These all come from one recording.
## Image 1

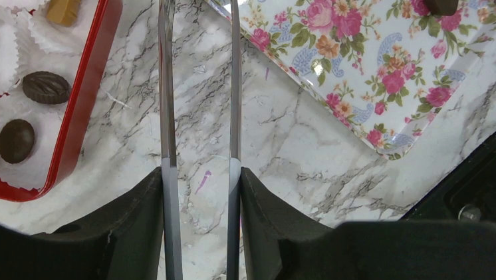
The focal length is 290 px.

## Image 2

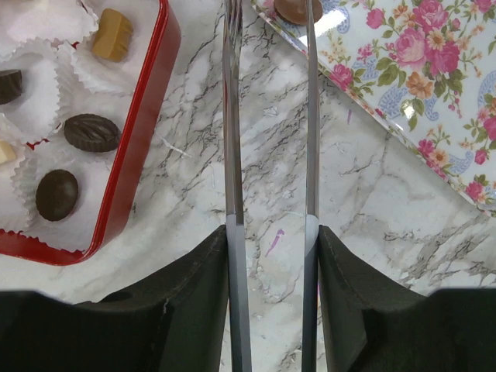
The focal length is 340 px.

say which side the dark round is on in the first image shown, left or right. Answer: left
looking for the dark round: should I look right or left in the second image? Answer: left
